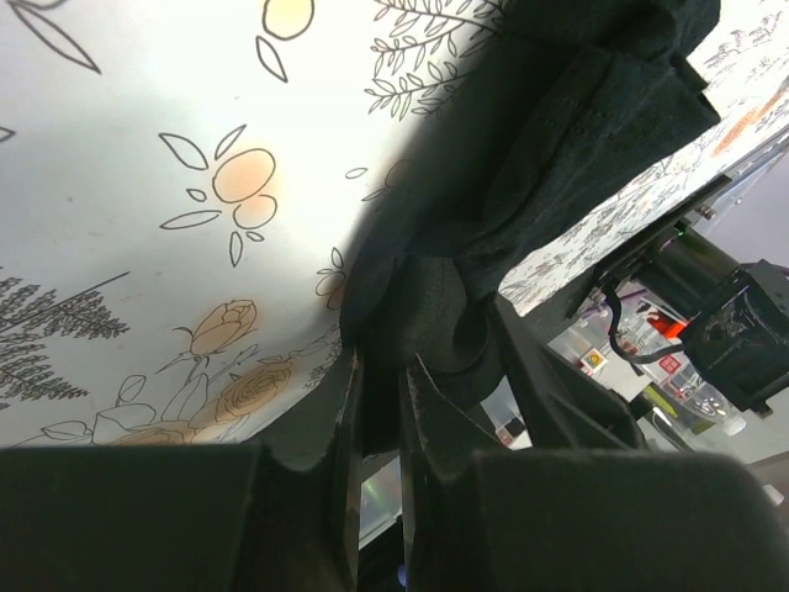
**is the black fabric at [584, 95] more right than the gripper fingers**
yes

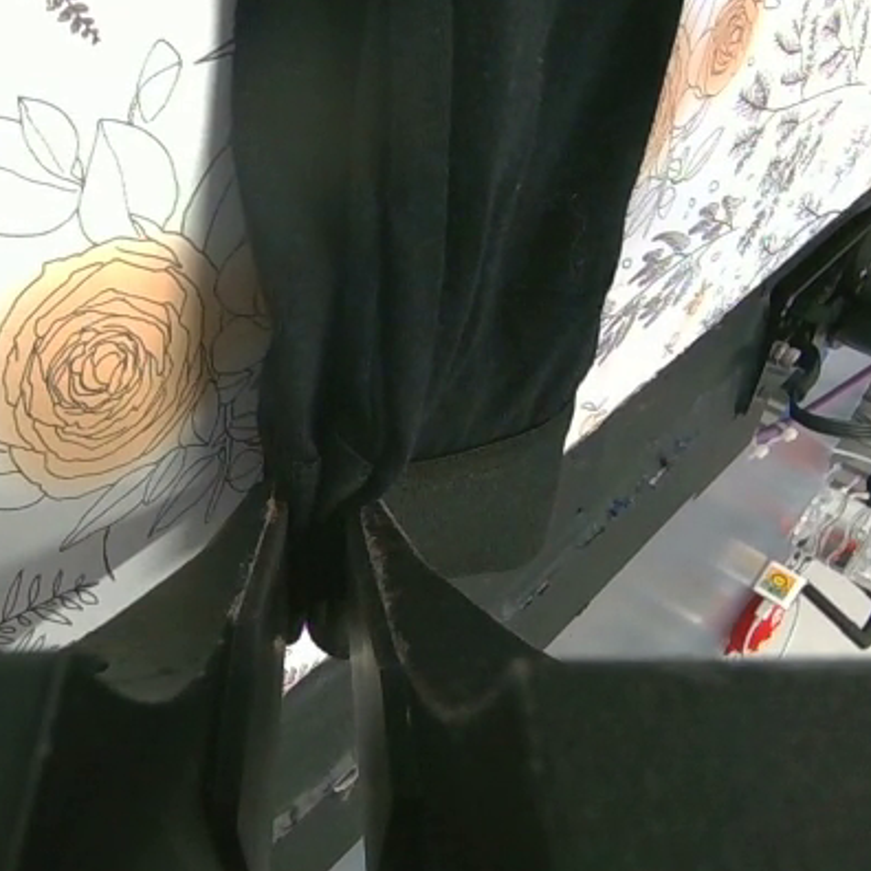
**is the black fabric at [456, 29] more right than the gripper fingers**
yes

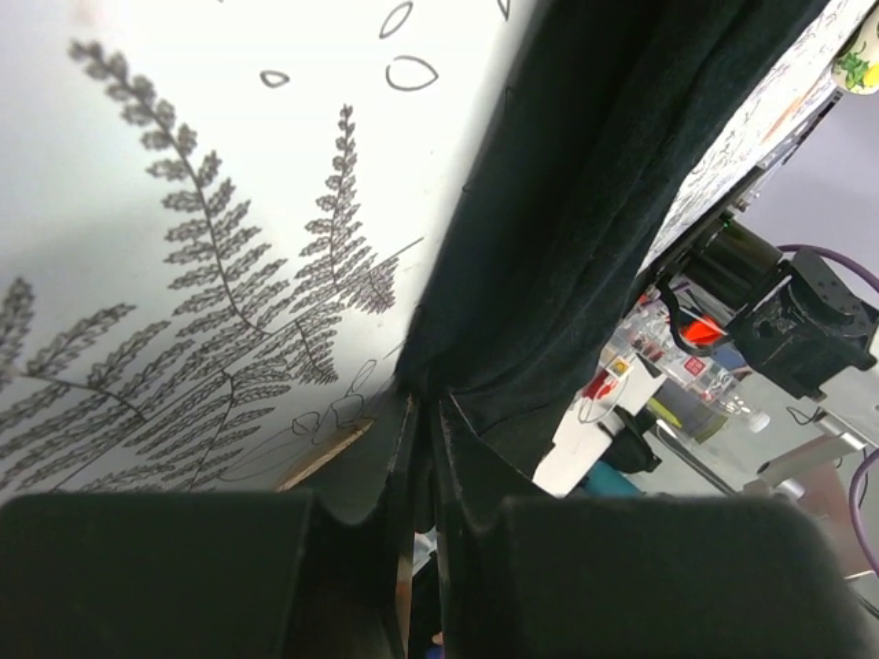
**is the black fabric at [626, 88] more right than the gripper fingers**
yes

